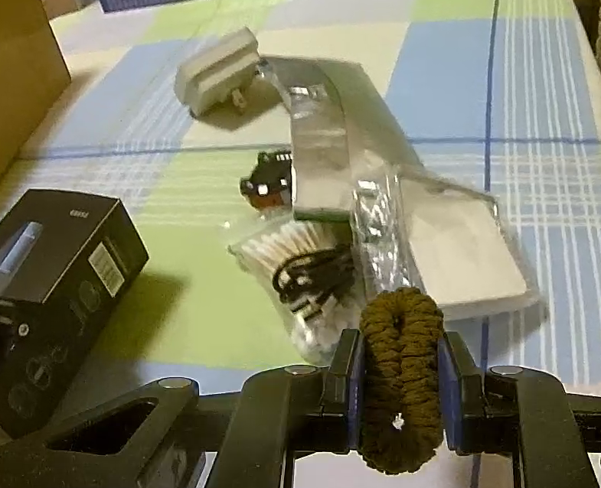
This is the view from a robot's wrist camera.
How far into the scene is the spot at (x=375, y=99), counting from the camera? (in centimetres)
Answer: Looks like 37.0 centimetres.
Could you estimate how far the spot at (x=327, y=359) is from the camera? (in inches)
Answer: Approximately 10.4 inches.
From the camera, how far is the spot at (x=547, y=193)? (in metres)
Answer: Looks like 0.308 metres.
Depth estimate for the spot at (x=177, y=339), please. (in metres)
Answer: The camera is 0.297 metres from the spot at (x=177, y=339).
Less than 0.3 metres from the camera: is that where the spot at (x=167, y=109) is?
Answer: No
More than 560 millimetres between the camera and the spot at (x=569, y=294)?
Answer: No
